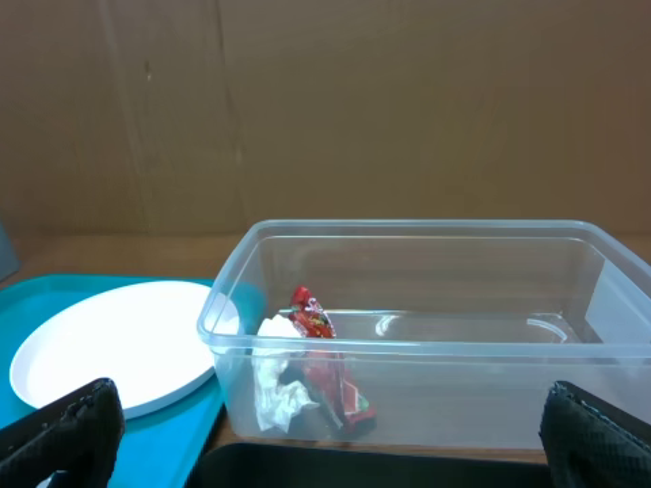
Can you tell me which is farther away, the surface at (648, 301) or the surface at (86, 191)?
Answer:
In this photo, of the surface at (648, 301) and the surface at (86, 191), the more distant one is the surface at (86, 191).
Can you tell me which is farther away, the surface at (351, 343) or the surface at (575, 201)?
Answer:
In this photo, of the surface at (351, 343) and the surface at (575, 201), the more distant one is the surface at (575, 201).
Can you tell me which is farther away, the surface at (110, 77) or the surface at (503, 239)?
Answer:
In this photo, of the surface at (110, 77) and the surface at (503, 239), the more distant one is the surface at (110, 77).
